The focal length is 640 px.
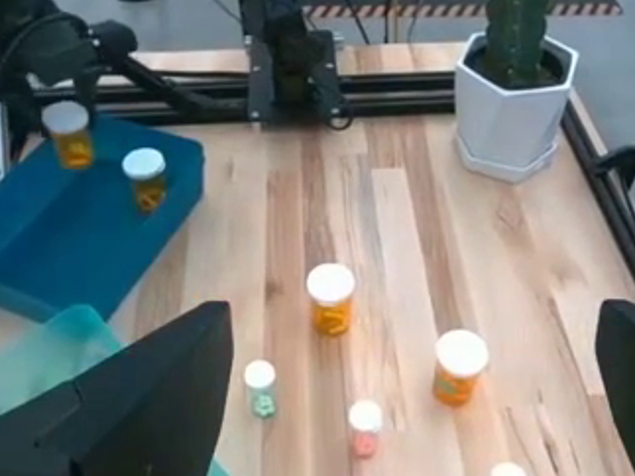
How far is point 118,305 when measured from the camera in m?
0.691

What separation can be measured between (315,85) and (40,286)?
1.432 feet

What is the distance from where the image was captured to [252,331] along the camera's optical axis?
66.6cm

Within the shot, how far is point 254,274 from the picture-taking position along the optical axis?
71.6cm

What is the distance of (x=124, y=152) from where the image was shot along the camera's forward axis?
0.801 meters

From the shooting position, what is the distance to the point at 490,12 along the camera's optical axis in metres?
0.702

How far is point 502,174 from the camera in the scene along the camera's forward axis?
797 mm

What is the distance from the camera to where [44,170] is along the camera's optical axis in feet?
2.503

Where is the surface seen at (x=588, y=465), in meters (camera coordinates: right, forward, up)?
(0.242, 0.561, -0.202)

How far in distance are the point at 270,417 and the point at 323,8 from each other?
7.697ft

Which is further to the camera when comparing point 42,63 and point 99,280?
point 99,280

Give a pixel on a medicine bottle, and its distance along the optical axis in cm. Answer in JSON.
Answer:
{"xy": [65, 134], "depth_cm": 71.0}

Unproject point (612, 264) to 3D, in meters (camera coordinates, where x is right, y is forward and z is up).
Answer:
(0.336, 0.709, -0.030)

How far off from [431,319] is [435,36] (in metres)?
2.213

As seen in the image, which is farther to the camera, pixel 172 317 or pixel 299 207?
pixel 299 207

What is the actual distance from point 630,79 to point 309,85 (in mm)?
2098

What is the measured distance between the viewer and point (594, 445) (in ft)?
1.880

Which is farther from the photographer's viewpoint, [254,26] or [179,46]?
[179,46]
